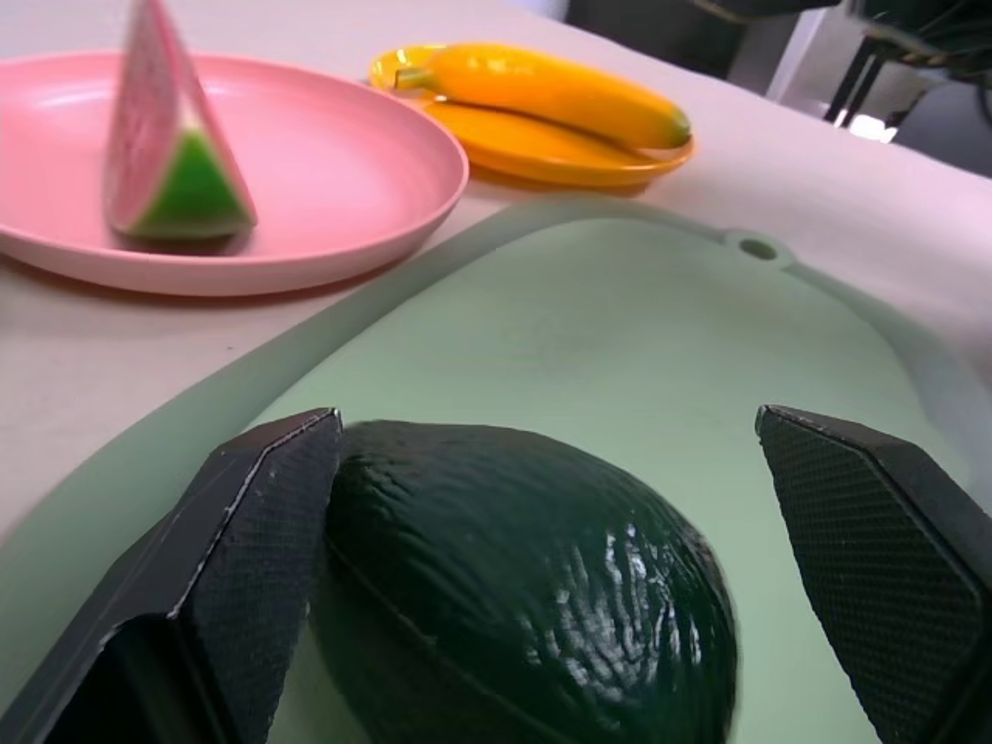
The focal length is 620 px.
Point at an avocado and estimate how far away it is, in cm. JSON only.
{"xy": [527, 595], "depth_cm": 7.2}
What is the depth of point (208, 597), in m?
0.06
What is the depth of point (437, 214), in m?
0.22
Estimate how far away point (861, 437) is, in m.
0.08
